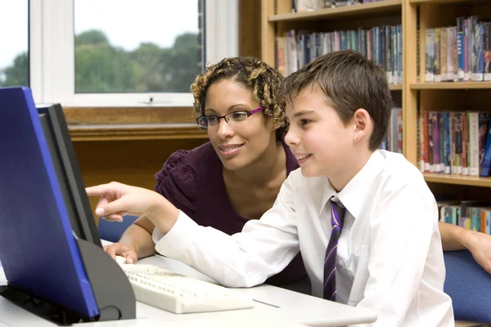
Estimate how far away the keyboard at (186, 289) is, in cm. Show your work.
Edge pixels: (119, 264), (254, 305)
Real size ≈ 19.8 cm
Size in pixels = √((254 − 119)² + (305 − 264)²) = 141 px
Focal length ≈ 1190 px
Depth = focal length × real size ÷ size in pixels = 1190 × 19.8 ÷ 141 = 167.1 cm
